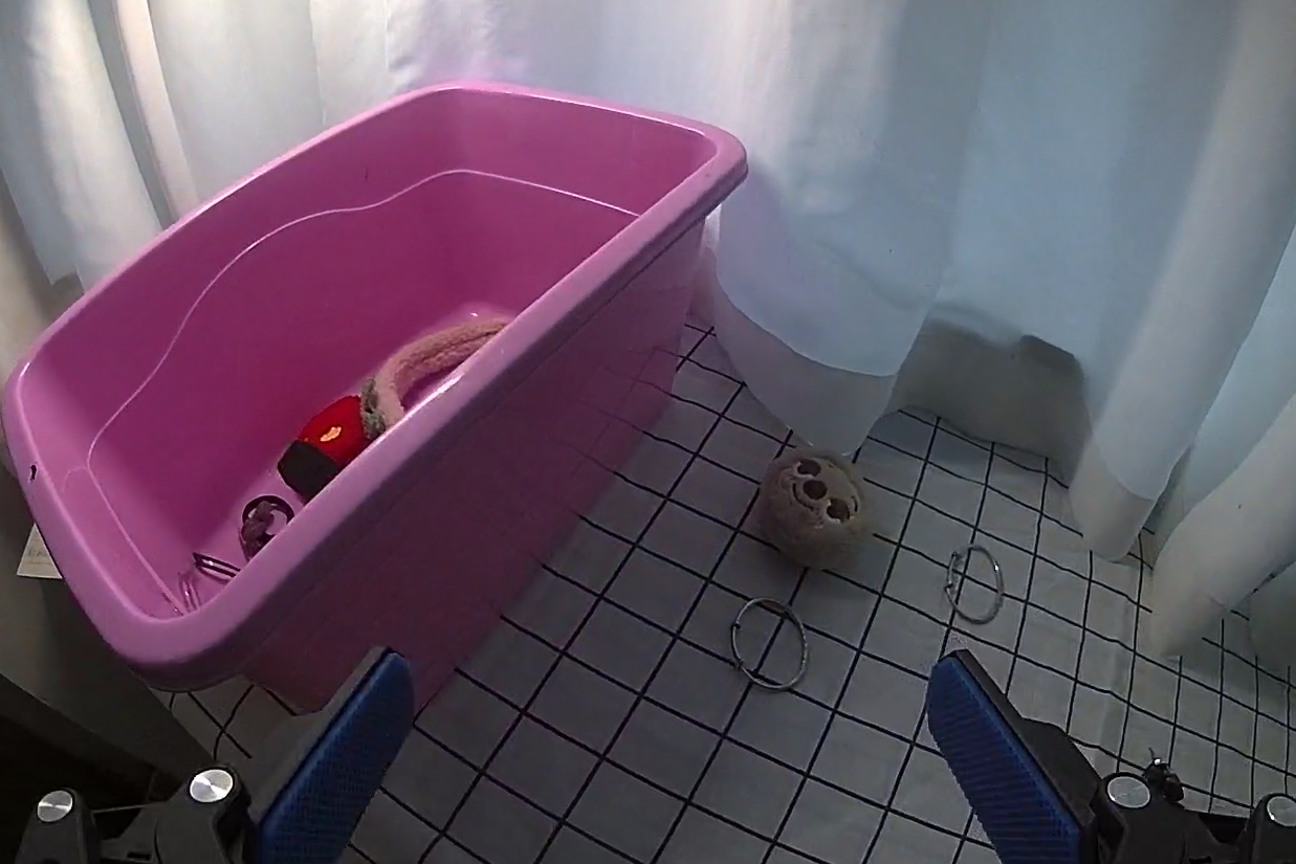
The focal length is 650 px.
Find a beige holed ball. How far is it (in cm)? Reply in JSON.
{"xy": [816, 508], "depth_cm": 34.5}
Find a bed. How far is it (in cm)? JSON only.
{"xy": [673, 831], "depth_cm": 27.3}
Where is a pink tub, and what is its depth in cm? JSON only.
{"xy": [505, 527], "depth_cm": 28.5}
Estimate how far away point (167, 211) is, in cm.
39.8
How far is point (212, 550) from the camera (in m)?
0.340
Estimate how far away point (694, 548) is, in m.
0.373
